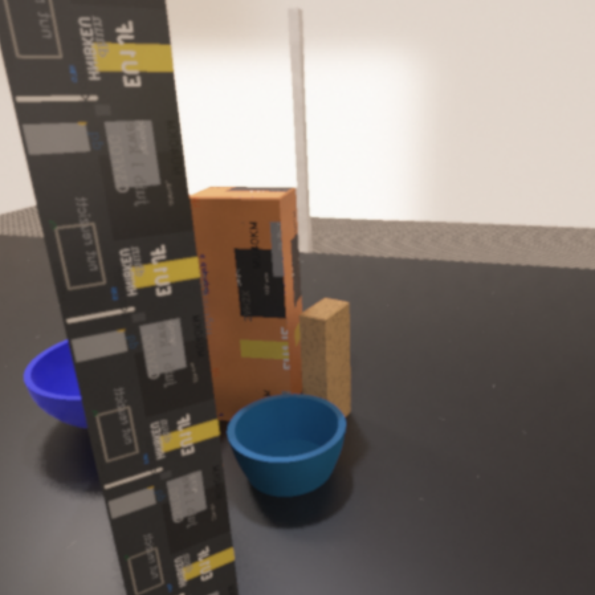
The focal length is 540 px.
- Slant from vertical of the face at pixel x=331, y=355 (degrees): 0
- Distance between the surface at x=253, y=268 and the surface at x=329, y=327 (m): 0.05
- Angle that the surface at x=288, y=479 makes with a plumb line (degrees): 15
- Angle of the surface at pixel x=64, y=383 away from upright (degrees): 38
